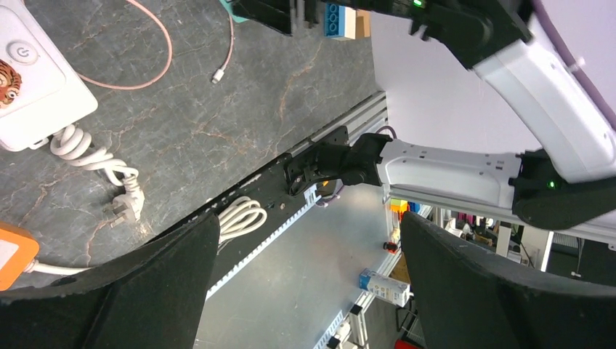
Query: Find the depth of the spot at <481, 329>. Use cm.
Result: 7.7cm
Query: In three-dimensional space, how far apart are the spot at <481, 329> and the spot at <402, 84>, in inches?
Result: 30.0in
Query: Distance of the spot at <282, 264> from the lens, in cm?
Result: 58.7cm
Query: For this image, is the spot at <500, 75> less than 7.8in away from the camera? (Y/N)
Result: N
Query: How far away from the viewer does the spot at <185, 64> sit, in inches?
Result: 15.0in
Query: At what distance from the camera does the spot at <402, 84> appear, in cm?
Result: 77.1cm
